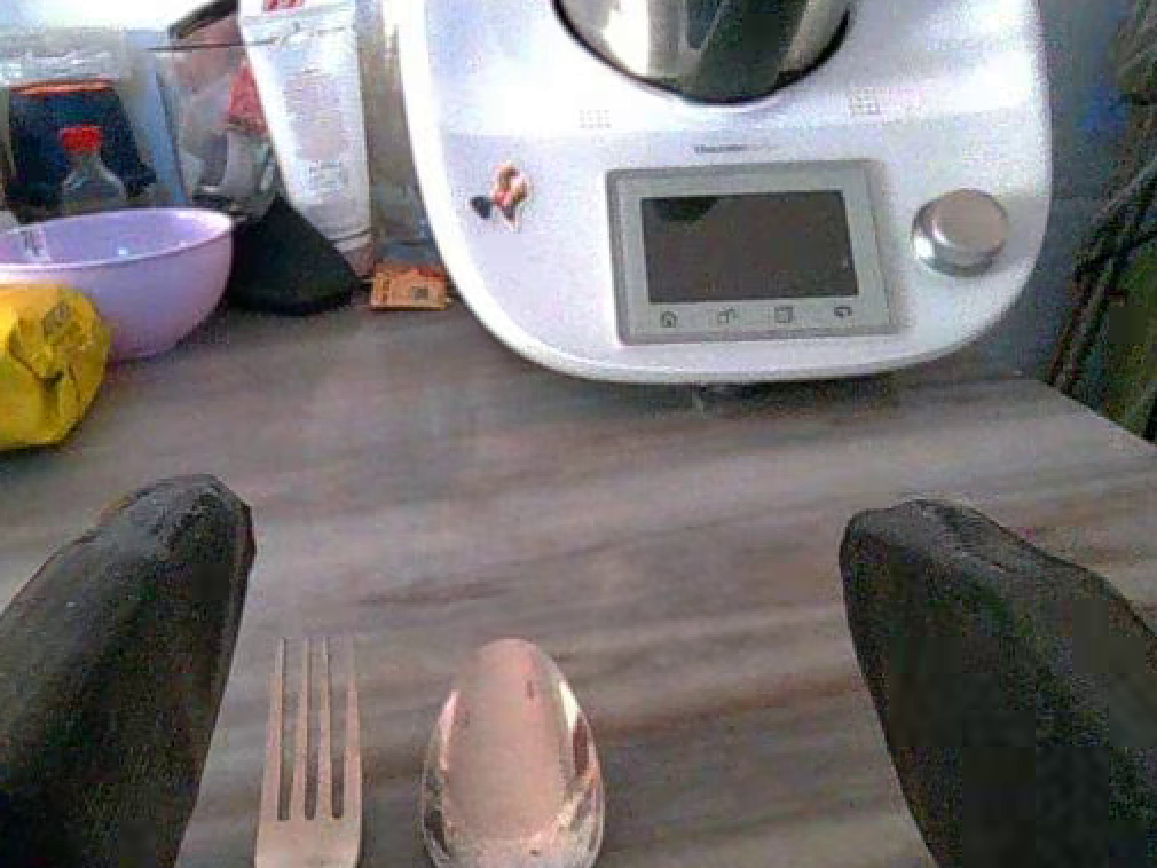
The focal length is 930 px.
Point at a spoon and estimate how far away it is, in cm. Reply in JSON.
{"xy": [512, 788], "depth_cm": 19.8}
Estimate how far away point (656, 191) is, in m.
0.411
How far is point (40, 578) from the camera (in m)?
0.075
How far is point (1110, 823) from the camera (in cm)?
6.1
